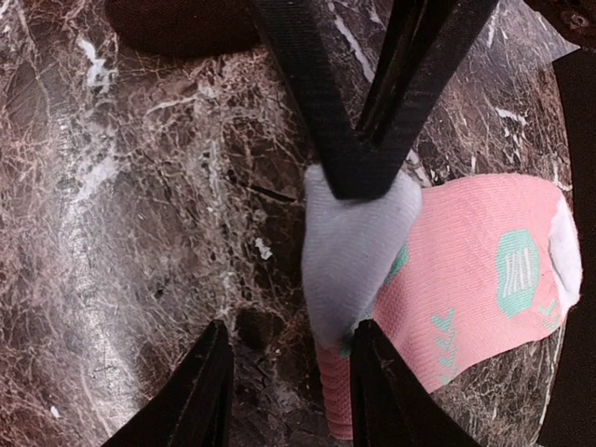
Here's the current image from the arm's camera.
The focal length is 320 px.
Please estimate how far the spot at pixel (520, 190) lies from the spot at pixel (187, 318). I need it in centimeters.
17.3 centimeters
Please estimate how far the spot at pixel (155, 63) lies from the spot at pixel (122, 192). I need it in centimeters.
5.2 centimeters
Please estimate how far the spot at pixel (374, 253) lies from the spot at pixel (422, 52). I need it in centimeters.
5.6 centimeters
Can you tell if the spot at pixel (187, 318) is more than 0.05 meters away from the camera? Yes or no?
Yes
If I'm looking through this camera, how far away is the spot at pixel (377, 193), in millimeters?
87 millimeters
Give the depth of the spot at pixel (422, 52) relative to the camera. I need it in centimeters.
6.2 centimeters
